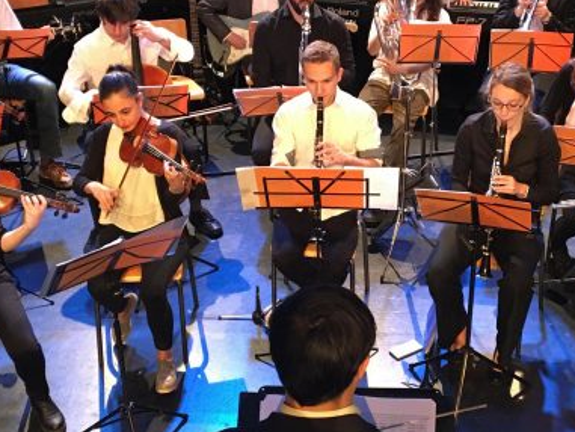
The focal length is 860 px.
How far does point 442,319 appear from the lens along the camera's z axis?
456 centimetres

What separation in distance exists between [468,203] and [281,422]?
85.3 inches

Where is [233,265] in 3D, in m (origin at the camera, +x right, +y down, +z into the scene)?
(-0.35, 0.32, 5.67)

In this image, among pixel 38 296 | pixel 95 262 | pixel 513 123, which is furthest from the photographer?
pixel 38 296

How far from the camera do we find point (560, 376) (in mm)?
4561

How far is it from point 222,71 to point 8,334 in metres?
3.75

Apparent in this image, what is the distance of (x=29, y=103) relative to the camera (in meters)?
6.82

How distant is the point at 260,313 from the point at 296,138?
1048 millimetres

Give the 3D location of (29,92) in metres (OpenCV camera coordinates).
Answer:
(-1.92, -0.92, 6.61)

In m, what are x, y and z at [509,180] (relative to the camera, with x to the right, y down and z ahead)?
(1.08, -0.17, 4.12)

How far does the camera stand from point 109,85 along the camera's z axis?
4362 mm

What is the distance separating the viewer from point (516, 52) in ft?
18.3

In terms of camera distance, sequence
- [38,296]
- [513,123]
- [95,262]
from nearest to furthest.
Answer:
[95,262] < [513,123] < [38,296]

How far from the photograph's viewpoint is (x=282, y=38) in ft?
20.1

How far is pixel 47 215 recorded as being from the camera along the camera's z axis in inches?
250

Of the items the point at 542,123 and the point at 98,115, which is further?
the point at 98,115

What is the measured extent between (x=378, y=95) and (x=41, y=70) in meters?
3.55

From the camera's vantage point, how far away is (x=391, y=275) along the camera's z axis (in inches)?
217

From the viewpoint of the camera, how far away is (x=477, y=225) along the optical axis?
393 cm

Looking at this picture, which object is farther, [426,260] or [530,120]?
[426,260]

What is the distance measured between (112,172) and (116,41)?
64.4 inches

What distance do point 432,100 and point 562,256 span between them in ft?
5.05
